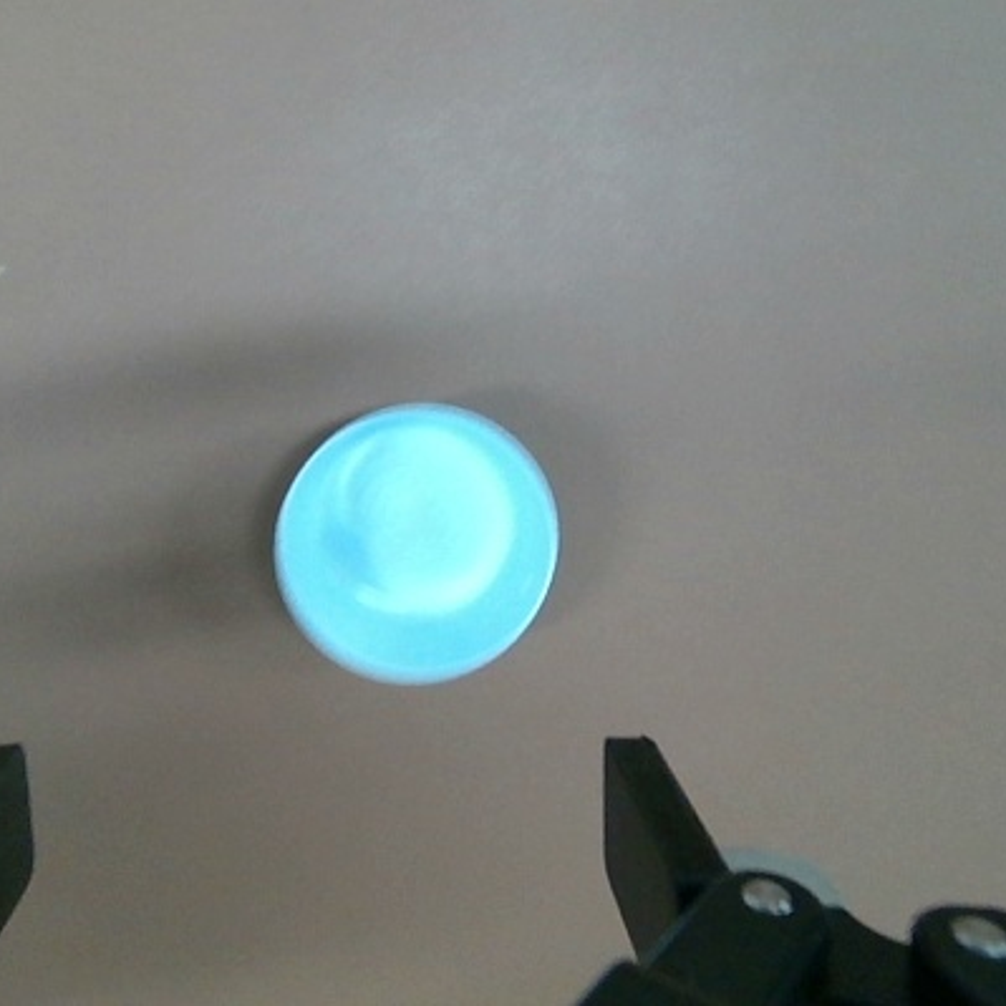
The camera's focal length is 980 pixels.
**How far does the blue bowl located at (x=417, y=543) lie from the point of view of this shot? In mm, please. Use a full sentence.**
Relative to the camera, the blue bowl located at (x=417, y=543) sits at a depth of 464 millimeters.

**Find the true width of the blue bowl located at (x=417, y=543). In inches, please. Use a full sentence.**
The true width of the blue bowl located at (x=417, y=543) is 5.1 inches.

